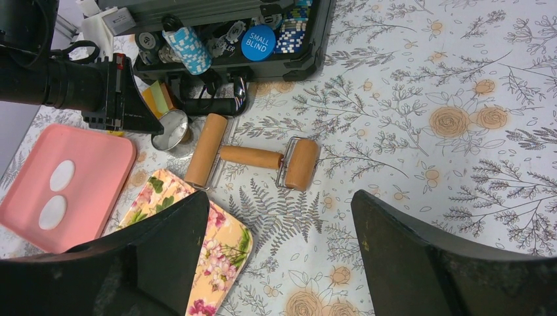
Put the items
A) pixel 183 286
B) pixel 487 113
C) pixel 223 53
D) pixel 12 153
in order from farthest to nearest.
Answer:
pixel 12 153, pixel 223 53, pixel 487 113, pixel 183 286

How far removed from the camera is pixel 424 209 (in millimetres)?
296

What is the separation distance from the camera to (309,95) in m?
0.401

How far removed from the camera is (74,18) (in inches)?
29.76

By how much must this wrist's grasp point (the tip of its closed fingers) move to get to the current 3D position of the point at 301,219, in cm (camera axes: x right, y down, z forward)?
(2.5, 5.2, 19.3)

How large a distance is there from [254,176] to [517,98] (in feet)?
1.033

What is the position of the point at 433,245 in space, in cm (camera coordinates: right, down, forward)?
(4.1, 2.3, 7.7)

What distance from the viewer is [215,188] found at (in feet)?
1.327

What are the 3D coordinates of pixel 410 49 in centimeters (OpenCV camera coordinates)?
(16.9, -14.6, 36.8)

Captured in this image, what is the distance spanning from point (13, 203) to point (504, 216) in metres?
0.813

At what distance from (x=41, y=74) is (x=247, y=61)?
235 millimetres

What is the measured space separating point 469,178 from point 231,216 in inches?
10.73

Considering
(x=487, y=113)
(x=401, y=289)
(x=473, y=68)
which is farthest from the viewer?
(x=473, y=68)

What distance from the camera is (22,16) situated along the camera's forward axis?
0.888ft

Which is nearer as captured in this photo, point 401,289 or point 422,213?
point 401,289

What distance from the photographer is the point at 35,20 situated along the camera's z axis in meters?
0.278

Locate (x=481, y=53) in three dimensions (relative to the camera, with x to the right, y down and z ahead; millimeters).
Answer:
(236, -127, 332)

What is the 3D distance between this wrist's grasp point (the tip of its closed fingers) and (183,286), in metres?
0.062

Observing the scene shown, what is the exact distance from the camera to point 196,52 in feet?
1.287

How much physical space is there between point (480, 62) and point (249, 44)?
0.941 feet

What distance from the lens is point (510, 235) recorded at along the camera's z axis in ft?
0.859

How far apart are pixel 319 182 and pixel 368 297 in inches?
5.33

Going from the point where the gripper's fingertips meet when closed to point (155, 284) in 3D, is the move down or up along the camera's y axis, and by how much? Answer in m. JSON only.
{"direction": "down", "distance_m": 0.020}

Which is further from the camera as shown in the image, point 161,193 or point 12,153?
point 12,153

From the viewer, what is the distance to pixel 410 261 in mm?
82

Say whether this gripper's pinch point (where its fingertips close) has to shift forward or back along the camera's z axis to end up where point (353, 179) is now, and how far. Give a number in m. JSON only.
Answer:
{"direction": "forward", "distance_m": 0.187}

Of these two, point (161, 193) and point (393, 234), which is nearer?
point (393, 234)
